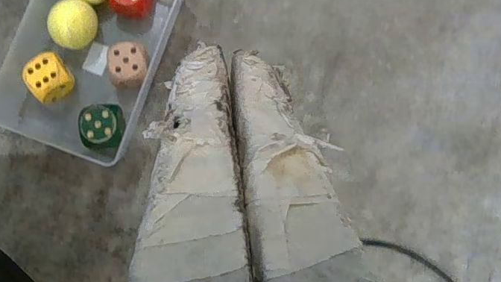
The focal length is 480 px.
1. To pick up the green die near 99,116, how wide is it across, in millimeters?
57 mm
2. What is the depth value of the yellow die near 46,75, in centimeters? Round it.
61 cm
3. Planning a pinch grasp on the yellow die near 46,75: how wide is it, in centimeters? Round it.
5 cm
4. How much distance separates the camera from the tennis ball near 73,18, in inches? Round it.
24 in
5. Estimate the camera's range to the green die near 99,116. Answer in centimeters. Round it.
60 cm
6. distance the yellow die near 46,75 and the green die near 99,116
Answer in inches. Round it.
4 in
